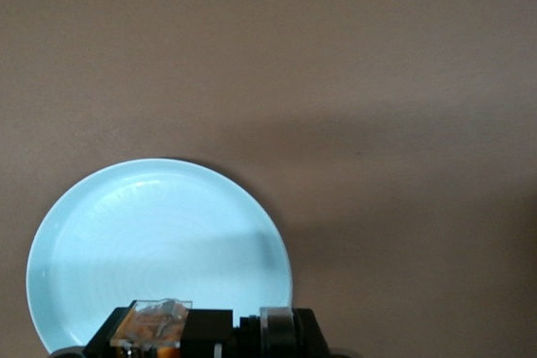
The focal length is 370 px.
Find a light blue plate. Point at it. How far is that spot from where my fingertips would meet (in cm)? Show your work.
Where the fingertips would meet: at (212, 336), depth ~ 16.4 cm
Light blue plate: at (151, 230), depth ~ 26.5 cm
Forward = object depth - fingertip depth = 26.5 - 16.4 = 10.1 cm
Right of the fingertips ~ -5.0 cm
Down from the fingertips ~ -3.8 cm
Straight-line distance = sqrt(forward**2 + right**2 + down**2) = sqrt(10.1**2 + (-5.0)**2 + (-3.8)**2) = 11.9 cm
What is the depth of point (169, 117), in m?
0.263
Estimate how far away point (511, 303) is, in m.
0.293
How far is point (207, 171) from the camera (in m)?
0.252
